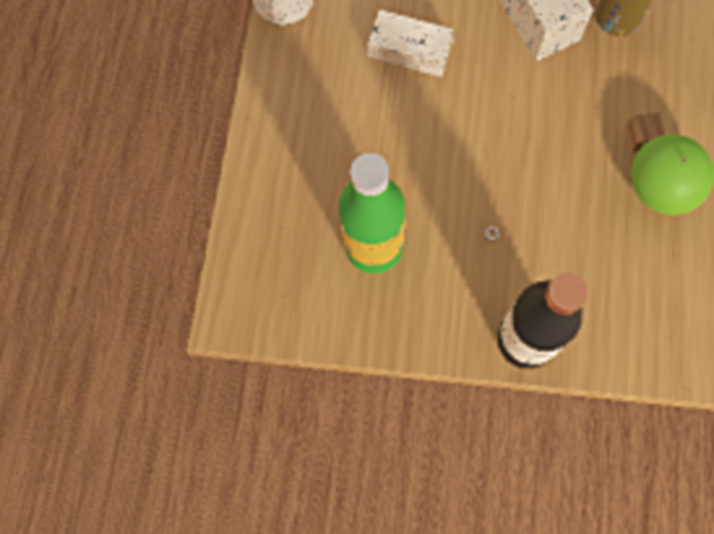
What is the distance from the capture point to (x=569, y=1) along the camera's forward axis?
92.8cm

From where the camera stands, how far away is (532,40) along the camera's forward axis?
0.971 m

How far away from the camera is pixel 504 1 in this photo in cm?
99.6

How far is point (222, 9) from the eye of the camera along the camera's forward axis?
2.028 metres

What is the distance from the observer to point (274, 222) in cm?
95.8

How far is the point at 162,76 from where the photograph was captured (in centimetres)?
199.4

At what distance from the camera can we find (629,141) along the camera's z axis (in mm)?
964

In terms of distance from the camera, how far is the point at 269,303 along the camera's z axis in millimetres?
939

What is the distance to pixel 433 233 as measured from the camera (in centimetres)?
95.0
